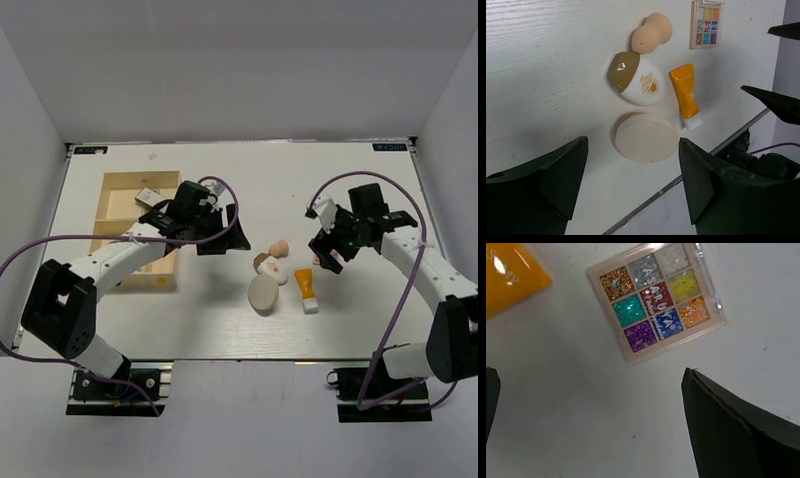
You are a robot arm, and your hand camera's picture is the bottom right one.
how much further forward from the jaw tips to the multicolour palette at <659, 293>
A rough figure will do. 84 mm
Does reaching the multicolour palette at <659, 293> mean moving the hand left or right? right
